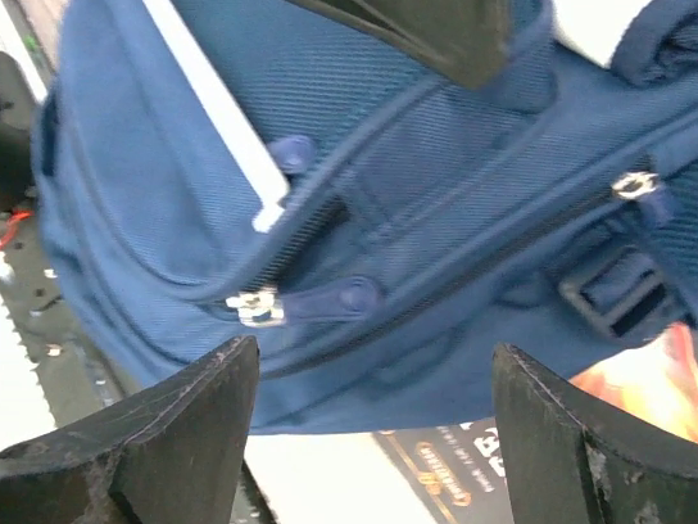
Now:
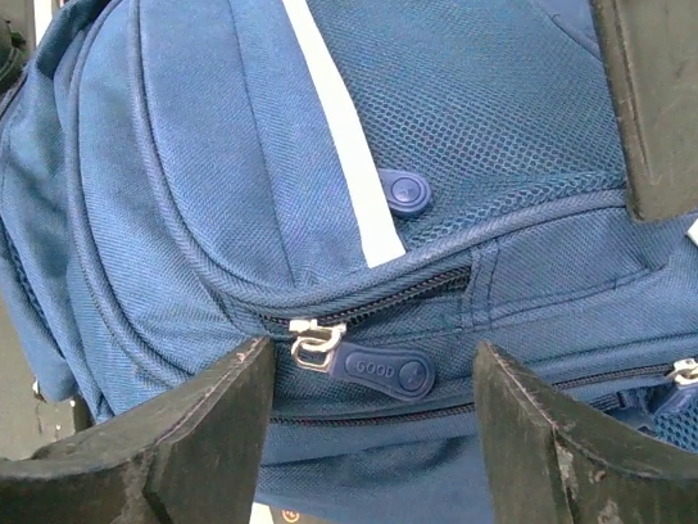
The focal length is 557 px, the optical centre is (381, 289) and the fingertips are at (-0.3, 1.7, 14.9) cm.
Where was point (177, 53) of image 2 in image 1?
[101, 124]
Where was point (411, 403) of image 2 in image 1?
[370, 313]
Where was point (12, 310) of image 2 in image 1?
[113, 358]
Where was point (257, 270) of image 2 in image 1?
[198, 271]
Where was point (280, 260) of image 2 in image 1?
[213, 256]
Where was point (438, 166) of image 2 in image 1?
[321, 118]
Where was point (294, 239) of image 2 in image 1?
[222, 234]
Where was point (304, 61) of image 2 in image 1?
[188, 81]
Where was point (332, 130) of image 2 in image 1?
[222, 133]
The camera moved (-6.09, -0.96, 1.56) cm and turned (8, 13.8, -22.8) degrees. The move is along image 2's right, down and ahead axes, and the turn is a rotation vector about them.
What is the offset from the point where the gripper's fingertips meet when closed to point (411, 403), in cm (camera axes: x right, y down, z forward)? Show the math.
In image 1: (370, 313)
Lens distortion: small
With the camera's turn undone = (370, 313) rotated by (-8, -13.8, 22.8) degrees = (210, 359)
Disparity in x = 210 - 411 = -201 px
Pixels from centre = 210 - 381 = -171 px
Depth = (focal length * move right - pixels from centre * move ahead) / disparity = (557 * (-6.09) - (-171) * 1.56) / (-201) = (-3392.13 - (-266.76)) / (-201) = -3125.37 / (-201) = 15.5 cm
Right of the camera = (x - centre x) * depth / focal length = (411 - 381) * 15.5 / 557 = 0.8 cm
Down from the camera = (y - centre y) * depth / focal length = (403 - 289) * 15.5 / 557 = 3.2 cm
From the fingertips = (right, down, depth) - fingertips = (0.8, 3.2, 15.5) - (-0.3, 1.7, 14.9) = (1.1, 1.5, 0.6) cm
Would the fingertips close on that exact spot? maybe
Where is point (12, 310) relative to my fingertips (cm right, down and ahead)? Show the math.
In image 1: (113, 358)
Lens distortion: small
With the camera's turn undone = (113, 358) rotated by (-8, -13.8, 22.8) degrees = (-105, 295)
Disparity in x = -105 - 12 = -117 px
Pixels from centre = -105 - 381 = -486 px
Depth = (focal length * move right - pixels from centre * move ahead) / disparity = (557 * (-6.09) - (-486) * 1.56) / (-117) = (-3392.13 - (-758.16)) / (-117) = -2633.97 / (-117) = 22.5 cm
Right of the camera ≈ -15.1 cm
Down from the camera ≈ 0.8 cm
From the fingertips = (right, down, depth) - fingertips = (-15.1, 0.8, 22.5) - (-0.3, 1.7, 14.9) = (-14.8, -0.9, 7.6) cm
Would the fingertips close on that exact spot? no
